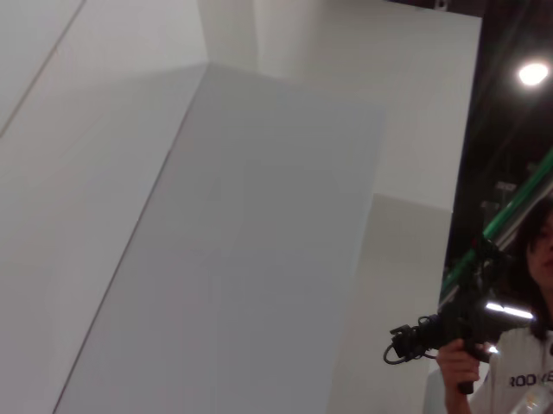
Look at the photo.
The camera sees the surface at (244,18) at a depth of 131.1 centimeters.
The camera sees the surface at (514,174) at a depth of 448.2 centimeters.
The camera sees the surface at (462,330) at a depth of 107.0 centimeters.
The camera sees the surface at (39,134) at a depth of 59.3 centimeters.
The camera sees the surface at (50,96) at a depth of 59.9 centimeters.
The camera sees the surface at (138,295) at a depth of 84.6 centimeters.
